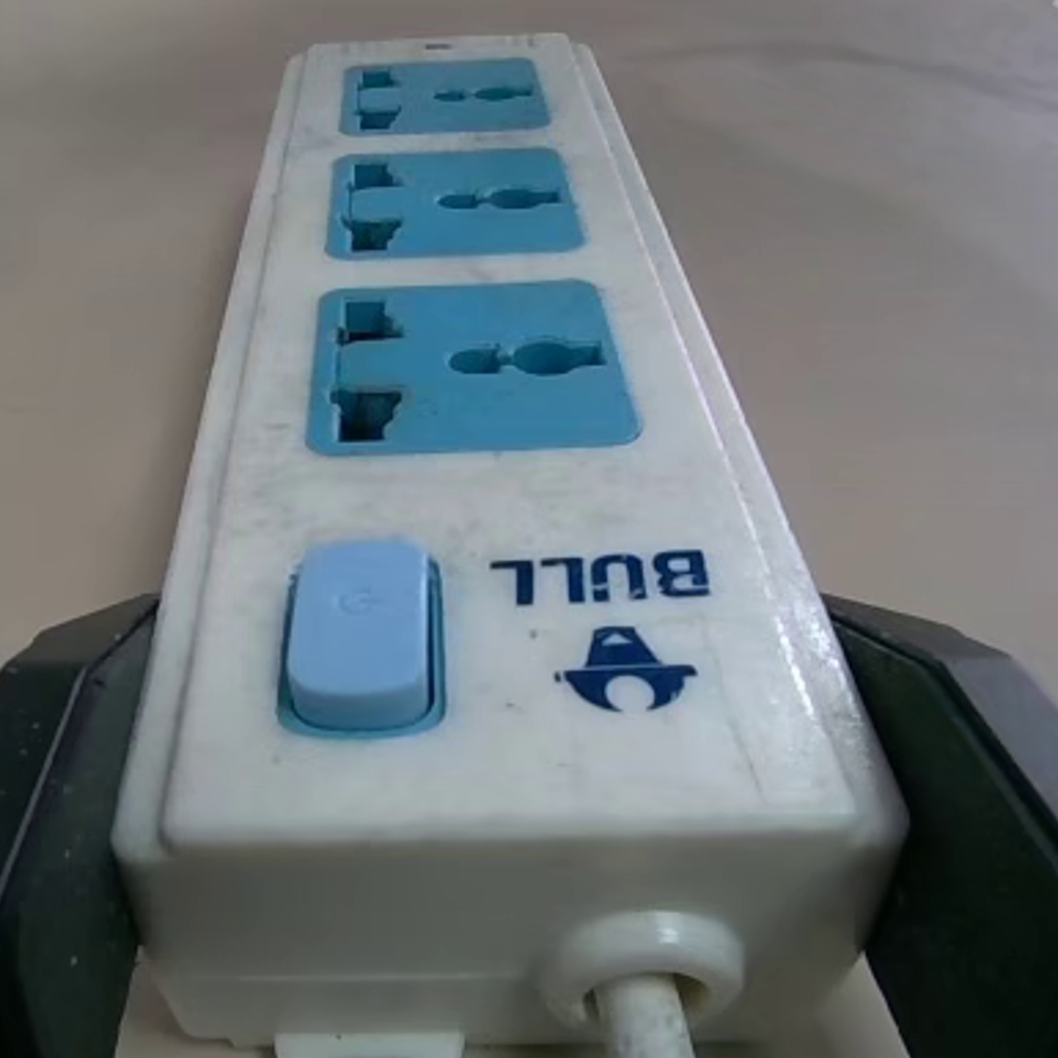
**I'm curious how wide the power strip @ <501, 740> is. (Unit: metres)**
It's about 0.060m across.

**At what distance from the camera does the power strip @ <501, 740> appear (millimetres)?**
Roughly 80mm.

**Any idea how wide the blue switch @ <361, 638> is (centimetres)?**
1.1cm or so.

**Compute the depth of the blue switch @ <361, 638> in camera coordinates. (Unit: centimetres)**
Maybe 8.4cm.

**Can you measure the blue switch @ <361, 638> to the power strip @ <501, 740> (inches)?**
Approximately 0.5in.

